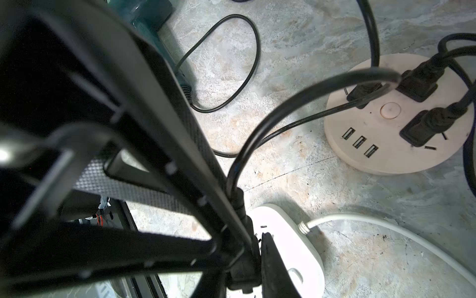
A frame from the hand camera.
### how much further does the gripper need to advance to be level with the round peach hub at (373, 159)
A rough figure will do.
3 inches

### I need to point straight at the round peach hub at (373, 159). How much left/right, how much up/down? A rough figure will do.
right: 5 inches / up: 0 inches

